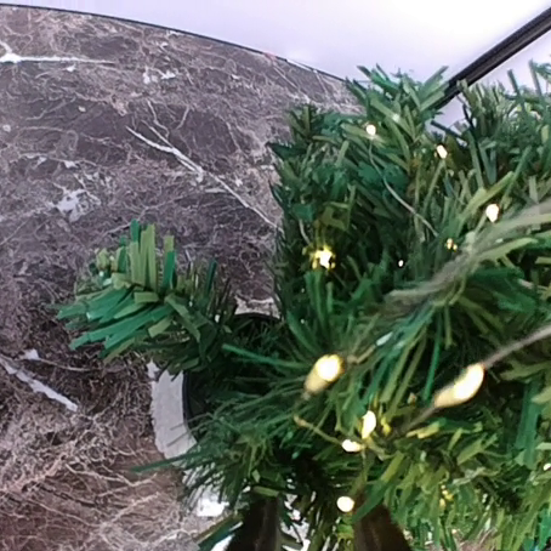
Would the horizontal pixel coordinate of the centre be smaller than that of the bulb at pixel (456, 393)?
Yes.

Is the horizontal gap from the bulb at pixel (456, 393) to the left edge bigger than half the image width?
Yes.

